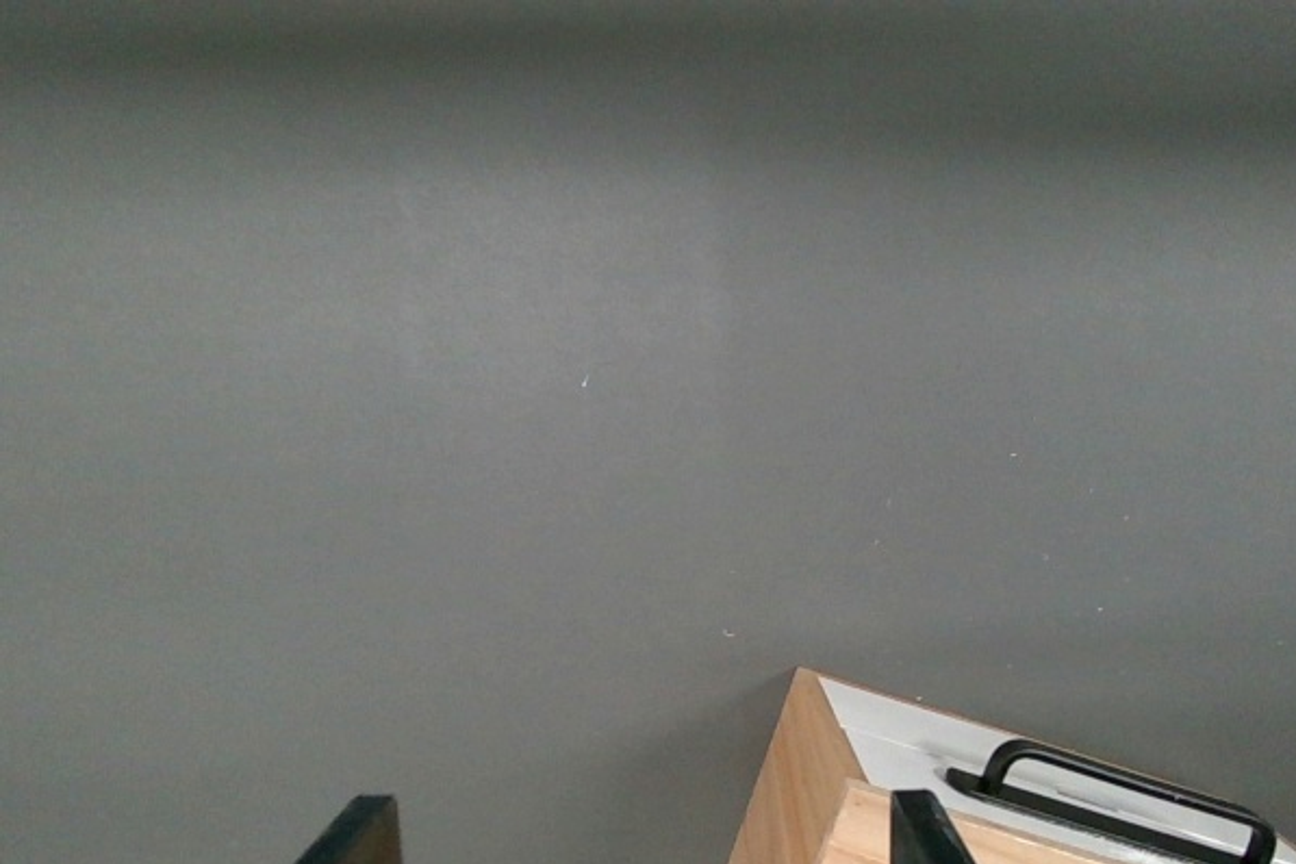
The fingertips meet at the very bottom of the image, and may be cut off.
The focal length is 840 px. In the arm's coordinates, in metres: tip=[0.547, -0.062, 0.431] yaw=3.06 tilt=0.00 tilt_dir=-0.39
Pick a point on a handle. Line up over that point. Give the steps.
Handle: at (1255, 858)
Going straight down, the gripper lands at: (690, 564)
Gap right in the picture: about 0.311 m
Gap up in the picture: about -0.149 m
Picture right, in the arm's axes = (cos(yaw), sin(yaw)) = (cos(3.06), sin(3.06)) = (-0.997, 0.082)
Picture up, in the arm's axes = (-sin(yaw), cos(yaw)) = (-0.082, -0.997)
Move = gap right * picture right + gap up * picture up = 0.311 * (-0.997, 0.082) + (-0.149) * (-0.082, -0.997) = (-0.298, 0.174) m
New position = tip + move = (0.547, -0.062) + (-0.298, 0.174) = (0.249, 0.112) m
Distance to move = sqrt((-0.298)^2 + 0.174^2) = 0.345 m
Already lined up (within 0.02 m)? 0.345 >= 0.02, so no
